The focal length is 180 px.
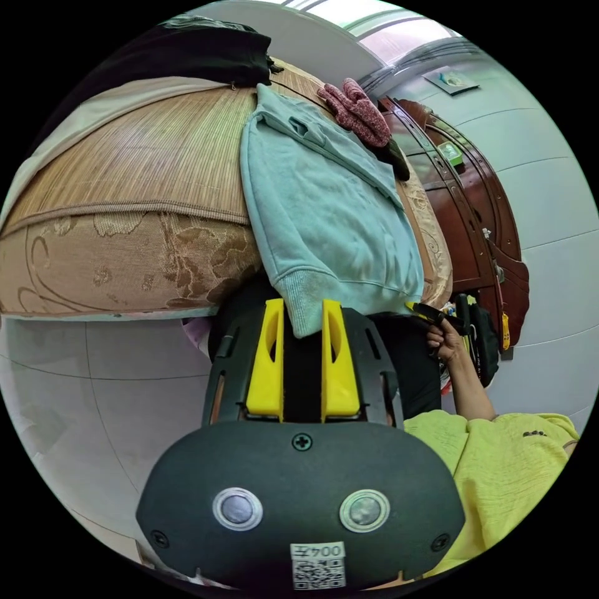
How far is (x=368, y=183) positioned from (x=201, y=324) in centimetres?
79.3

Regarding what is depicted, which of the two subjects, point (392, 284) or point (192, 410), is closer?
point (392, 284)

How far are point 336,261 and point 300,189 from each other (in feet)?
0.48

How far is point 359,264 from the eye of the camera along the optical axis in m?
0.34

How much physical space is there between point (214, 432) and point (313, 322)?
0.15 meters

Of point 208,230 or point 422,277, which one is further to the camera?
point 422,277

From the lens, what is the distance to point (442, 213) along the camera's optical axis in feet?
2.67

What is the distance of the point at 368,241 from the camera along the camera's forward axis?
363 mm

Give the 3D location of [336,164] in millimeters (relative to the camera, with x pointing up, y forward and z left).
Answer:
(392, 394, -98)

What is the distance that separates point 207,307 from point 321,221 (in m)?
0.27

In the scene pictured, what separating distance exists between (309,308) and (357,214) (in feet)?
0.99

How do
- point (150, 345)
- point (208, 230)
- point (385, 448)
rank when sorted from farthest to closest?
point (150, 345)
point (208, 230)
point (385, 448)

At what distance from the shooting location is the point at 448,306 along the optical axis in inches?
29.89

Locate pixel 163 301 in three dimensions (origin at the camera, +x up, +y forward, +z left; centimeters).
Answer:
(0.6, 22.5, 21.4)

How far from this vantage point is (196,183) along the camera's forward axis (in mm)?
175

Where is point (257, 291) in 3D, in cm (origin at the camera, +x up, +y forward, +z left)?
(2.0, 24.5, 6.2)

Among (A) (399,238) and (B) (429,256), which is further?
(B) (429,256)

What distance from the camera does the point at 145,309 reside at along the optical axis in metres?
0.23

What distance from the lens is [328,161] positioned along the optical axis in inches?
14.79

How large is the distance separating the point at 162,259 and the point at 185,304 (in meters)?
0.11

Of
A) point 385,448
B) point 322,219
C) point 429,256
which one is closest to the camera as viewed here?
point 385,448

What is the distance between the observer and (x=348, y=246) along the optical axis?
0.32m

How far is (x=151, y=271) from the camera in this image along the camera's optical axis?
0.17 metres
